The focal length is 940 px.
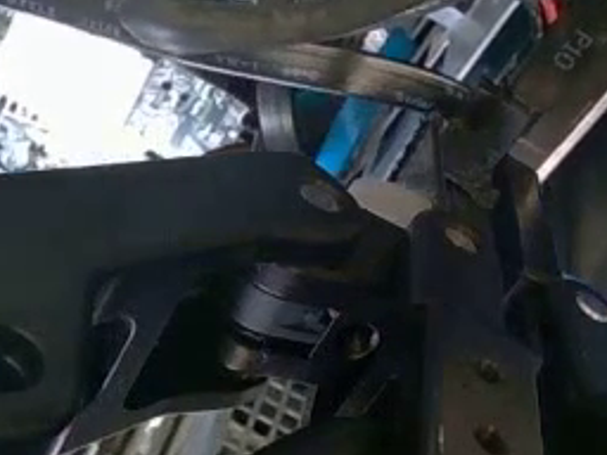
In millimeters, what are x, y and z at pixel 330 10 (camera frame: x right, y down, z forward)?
(4, -30, 131)

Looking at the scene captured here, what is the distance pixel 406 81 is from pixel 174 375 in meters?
0.056

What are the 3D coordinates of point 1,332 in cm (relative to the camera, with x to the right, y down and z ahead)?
(-2.3, 0.8, 7.6)

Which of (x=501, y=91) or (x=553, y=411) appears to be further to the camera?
(x=501, y=91)

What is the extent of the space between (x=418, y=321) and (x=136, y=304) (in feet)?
0.093

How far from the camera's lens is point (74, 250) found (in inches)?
3.40

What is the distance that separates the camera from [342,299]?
10.7 cm

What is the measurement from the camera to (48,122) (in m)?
0.335

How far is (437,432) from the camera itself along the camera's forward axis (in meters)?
0.081

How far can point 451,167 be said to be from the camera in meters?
0.137

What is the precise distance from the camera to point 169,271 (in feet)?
0.306

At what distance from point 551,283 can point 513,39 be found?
53 mm

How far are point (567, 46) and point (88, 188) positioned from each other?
8.0 centimetres

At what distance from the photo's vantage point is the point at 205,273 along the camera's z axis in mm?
98

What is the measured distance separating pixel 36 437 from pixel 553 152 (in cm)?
11.1

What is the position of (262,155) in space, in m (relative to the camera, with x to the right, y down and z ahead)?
(-0.005, -0.008, 0.112)

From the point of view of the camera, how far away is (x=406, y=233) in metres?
0.119

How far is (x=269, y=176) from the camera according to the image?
0.109 m
